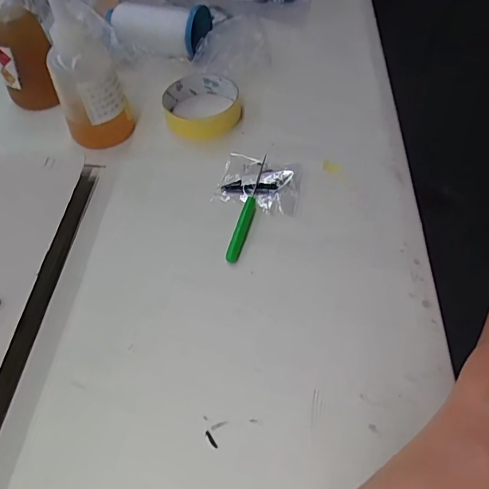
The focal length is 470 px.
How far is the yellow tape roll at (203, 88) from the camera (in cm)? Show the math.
Endpoints: (162, 105), (242, 105)
Real size ≈ 8.4 cm
Size in pixels = 242 - 162 = 80 px
Depth = focal length * real size / size in pixels = 470 * 8.4 / 80 = 49.4 cm
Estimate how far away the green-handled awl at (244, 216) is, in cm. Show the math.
Endpoints: (266, 155), (228, 262)
Real size ≈ 9.9 cm
Size in pixels = sqrt((266 - 228)^2 + (262 - 155)^2) = 114 px
Depth = focal length * real size / size in pixels = 470 * 9.9 / 114 = 40.8 cm
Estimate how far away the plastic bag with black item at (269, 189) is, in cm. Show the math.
Endpoints: (222, 177), (299, 192)
Real size ≈ 7.1 cm
Size in pixels = sqrt((299 - 222)^2 + (192 - 177)^2) = 78 px
Depth = focal length * real size / size in pixels = 470 * 7.1 / 78 = 42.8 cm
